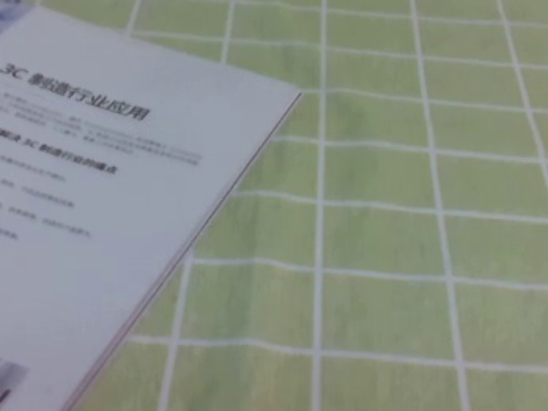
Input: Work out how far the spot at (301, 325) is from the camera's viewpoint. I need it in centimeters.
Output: 34.2 centimeters
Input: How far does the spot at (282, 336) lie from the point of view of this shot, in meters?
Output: 0.338 meters
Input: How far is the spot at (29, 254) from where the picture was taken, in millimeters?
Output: 353 millimeters
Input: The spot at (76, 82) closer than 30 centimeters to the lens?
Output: no
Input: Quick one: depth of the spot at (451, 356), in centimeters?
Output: 33.8 centimeters
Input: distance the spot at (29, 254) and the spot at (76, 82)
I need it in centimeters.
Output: 11.0 centimeters
